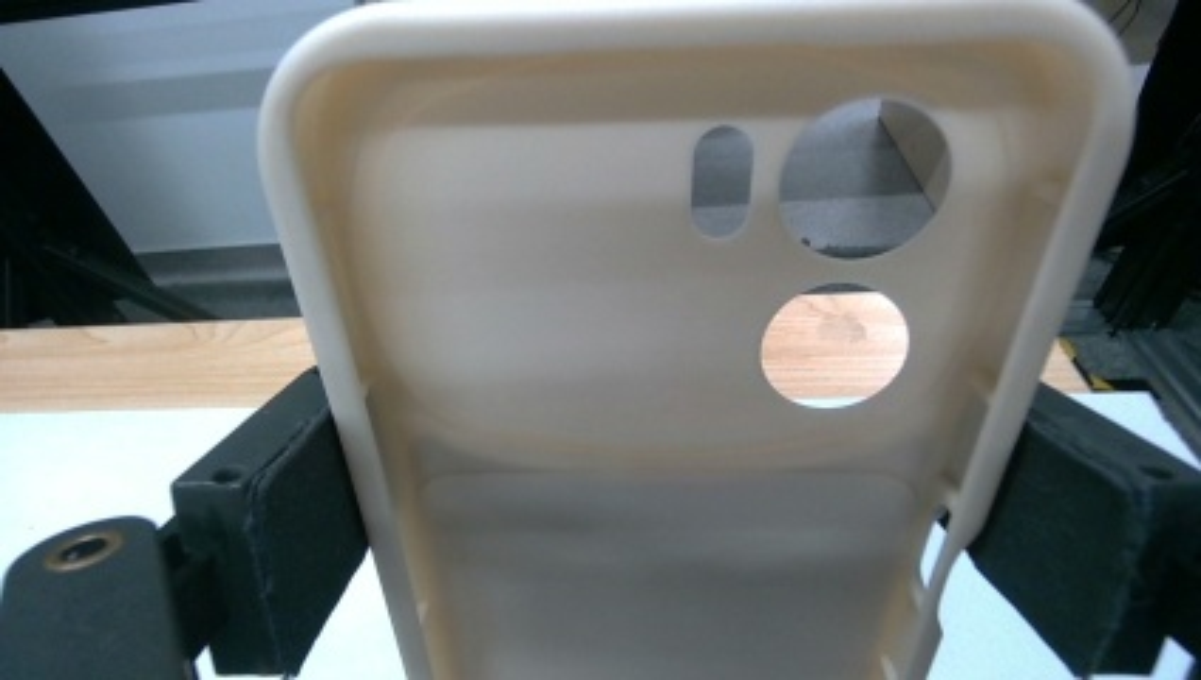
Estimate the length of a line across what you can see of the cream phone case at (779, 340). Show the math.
Actual size ≈ 7.8 cm
Opposite edges: (312, 340), (1052, 340)
Apparent size = 1052 - 312 = 740 px
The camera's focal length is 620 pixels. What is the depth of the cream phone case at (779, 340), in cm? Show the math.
Depth = focal length × actual size / apparent size = 620 × 7.8 / 740 = 6.5 cm
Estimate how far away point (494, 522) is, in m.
0.083
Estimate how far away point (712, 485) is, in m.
0.079
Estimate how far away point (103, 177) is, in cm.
143.5
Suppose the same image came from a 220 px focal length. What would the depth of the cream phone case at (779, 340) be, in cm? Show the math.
Depth = focal length × actual size / apparent size = 220 × 7.8 / 740 = 2.3 cm
